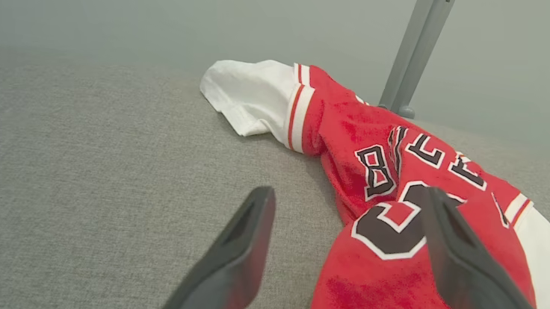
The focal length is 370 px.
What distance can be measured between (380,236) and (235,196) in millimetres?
118

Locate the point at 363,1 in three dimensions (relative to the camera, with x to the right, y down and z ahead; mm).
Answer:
(150, -259, 617)

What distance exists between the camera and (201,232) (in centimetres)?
23.5

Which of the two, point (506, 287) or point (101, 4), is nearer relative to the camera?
point (506, 287)

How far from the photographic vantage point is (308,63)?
0.686 meters

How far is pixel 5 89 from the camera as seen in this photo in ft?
1.071

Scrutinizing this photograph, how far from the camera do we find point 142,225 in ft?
0.764

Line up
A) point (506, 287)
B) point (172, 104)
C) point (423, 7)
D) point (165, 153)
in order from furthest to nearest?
point (423, 7), point (172, 104), point (165, 153), point (506, 287)

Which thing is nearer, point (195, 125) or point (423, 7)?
point (195, 125)

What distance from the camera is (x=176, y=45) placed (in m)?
0.672

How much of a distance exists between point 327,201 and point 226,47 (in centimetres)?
47.1

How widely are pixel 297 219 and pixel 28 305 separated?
15.3cm

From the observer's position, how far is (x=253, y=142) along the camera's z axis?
0.319 m

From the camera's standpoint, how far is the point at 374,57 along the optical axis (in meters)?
0.677

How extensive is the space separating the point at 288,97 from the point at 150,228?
0.150 metres

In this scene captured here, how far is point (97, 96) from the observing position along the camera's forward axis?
13.22 inches

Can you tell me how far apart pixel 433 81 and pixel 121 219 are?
0.638m

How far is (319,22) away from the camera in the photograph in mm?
640

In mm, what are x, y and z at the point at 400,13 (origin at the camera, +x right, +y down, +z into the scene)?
(219, -247, 625)

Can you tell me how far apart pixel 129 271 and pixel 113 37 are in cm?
55.9

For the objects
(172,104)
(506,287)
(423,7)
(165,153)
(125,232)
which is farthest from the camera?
(423,7)

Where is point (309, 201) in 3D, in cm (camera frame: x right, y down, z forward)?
(2.5, 3.5, 27.1)

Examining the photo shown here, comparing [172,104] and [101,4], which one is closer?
[172,104]
